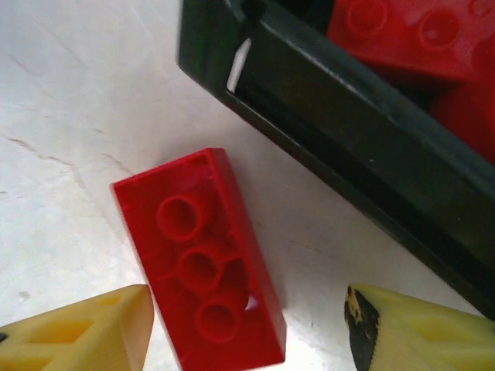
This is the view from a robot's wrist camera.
To sit at the horizontal centre of the frame, the black container at pixel (x=348, y=147) should move left.
The black container at pixel (x=348, y=147) is the target; the vertical direction the loose red lego at pixel (x=201, y=263) needs to travel in the image is up.
To line up with the loose red lego at pixel (x=201, y=263), the gripper should sidestep left.
the depth move for the loose red lego at pixel (x=201, y=263) to reach the black container at pixel (x=348, y=147), relative to the camera, is closer
